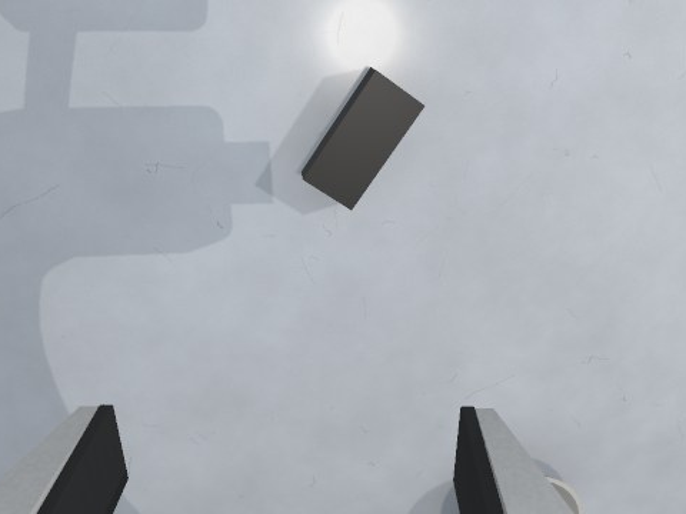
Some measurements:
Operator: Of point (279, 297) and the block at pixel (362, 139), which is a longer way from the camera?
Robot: point (279, 297)
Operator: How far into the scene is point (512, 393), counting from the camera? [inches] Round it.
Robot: 15 inches
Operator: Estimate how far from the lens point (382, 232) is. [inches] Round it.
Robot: 13 inches
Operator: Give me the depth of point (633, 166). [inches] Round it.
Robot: 13 inches
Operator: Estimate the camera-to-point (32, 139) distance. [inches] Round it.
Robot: 11 inches
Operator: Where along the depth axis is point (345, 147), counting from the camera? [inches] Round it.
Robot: 11 inches
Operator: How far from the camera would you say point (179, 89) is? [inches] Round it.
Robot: 11 inches
